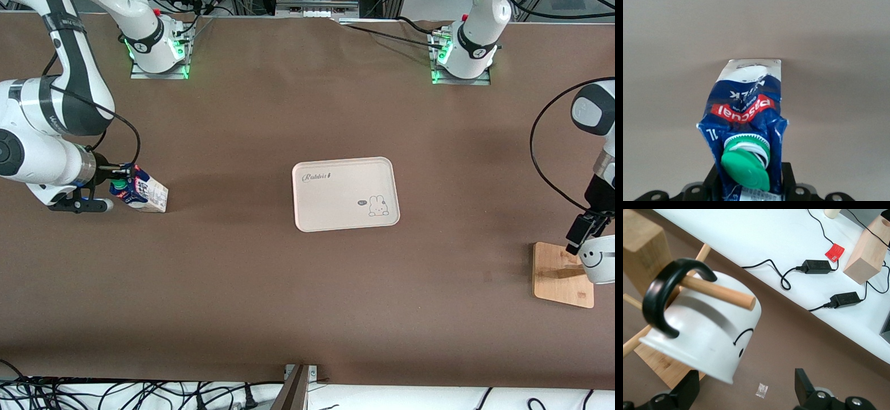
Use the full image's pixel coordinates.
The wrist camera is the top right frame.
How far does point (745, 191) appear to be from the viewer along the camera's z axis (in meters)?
0.146

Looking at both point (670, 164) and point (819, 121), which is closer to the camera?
point (819, 121)

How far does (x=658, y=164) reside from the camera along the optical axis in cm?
41.6

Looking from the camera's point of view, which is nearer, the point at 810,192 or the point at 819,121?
the point at 810,192

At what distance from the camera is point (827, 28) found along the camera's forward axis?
29.4 cm

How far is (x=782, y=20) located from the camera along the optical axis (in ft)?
0.961

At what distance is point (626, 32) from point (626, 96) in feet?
0.348

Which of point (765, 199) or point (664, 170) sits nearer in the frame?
point (765, 199)

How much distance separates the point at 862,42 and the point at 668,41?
287mm

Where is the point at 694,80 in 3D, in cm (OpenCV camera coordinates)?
(-9.8, -3.2, 33.8)

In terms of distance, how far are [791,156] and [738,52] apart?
21.7 centimetres

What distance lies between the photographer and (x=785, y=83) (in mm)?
333

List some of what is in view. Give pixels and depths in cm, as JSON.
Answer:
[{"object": "milk", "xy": [748, 129], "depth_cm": 14.2}]

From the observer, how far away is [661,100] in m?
0.356

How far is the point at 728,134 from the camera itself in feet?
0.460

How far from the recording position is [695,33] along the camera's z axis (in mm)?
306

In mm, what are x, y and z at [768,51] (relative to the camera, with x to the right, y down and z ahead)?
(19, -73, 312)

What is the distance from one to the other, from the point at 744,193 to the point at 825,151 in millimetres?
280
